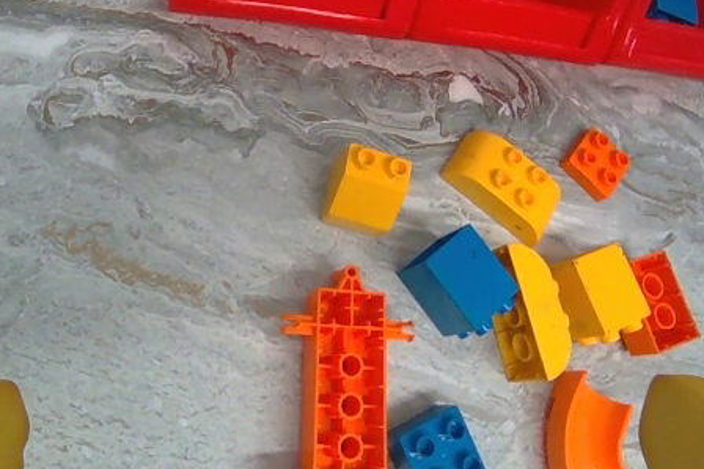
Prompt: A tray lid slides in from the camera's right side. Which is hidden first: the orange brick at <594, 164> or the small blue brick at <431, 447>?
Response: The orange brick

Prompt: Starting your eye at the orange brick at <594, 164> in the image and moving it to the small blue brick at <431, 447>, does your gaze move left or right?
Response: Left

